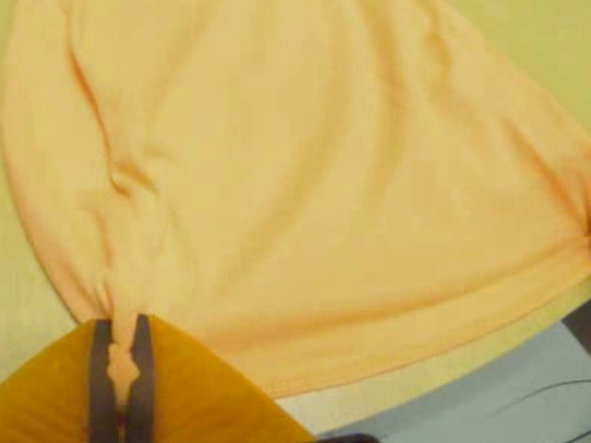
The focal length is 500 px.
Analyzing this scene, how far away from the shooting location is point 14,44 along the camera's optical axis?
0.753 feet

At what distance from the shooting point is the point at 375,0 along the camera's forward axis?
347 millimetres

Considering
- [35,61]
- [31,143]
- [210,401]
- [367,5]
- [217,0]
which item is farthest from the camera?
[367,5]

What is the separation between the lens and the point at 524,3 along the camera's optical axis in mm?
454

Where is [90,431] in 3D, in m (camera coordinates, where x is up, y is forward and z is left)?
(-0.053, 0.089, 0.037)

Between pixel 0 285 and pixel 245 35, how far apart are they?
220mm

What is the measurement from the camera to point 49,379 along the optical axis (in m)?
0.11

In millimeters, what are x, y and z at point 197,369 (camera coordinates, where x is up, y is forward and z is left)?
(-45, 124, 23)

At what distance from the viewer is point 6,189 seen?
7.14 inches

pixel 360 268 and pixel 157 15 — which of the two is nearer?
pixel 360 268

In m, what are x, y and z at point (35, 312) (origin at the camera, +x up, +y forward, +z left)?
(-0.042, 0.156, 0.089)

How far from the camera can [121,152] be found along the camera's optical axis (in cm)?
20.4

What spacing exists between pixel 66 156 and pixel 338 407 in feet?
0.55

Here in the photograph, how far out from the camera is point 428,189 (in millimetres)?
235

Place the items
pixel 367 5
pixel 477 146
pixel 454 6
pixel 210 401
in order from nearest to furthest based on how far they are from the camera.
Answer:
pixel 210 401, pixel 477 146, pixel 367 5, pixel 454 6

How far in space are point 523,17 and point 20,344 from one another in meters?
0.51

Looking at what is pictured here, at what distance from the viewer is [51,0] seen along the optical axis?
10.32 inches

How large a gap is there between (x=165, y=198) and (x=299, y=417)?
114mm

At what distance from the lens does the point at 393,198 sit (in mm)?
227

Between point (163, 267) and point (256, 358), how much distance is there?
0.05m

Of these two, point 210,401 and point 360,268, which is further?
point 360,268

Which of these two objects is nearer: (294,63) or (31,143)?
(31,143)

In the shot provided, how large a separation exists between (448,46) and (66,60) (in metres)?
0.26
